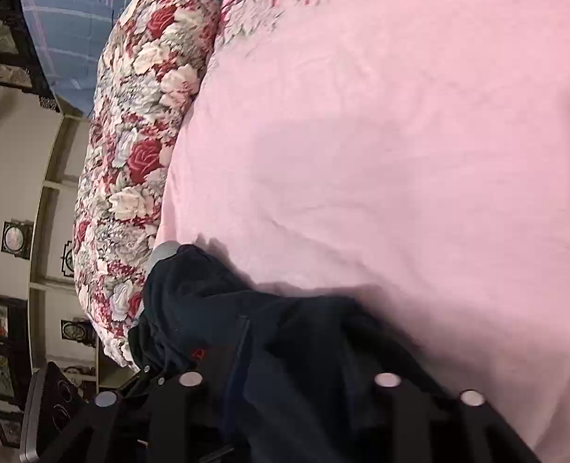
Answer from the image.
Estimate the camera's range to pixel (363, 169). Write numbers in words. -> Six inches.
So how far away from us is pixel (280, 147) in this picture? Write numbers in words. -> Eight inches.
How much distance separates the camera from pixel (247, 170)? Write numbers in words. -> Nine inches.
